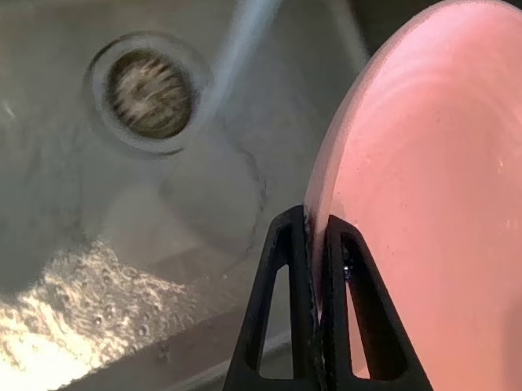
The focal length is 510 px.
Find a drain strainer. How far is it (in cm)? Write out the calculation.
Pixel: (148, 70)
Edges: (124, 143), (162, 35)
Size in the image = sqrt((162 - 124)^2 + (143 - 35)^2) = 114 px
Actual size: about 11.7 cm
Depth = focal length * actual size / size in the image = 510 * 11.7 / 114 = 52.3 cm
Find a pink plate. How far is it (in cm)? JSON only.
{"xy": [462, 174], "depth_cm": 21.8}
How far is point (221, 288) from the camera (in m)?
0.493
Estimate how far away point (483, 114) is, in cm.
21.5
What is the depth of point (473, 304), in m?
0.225
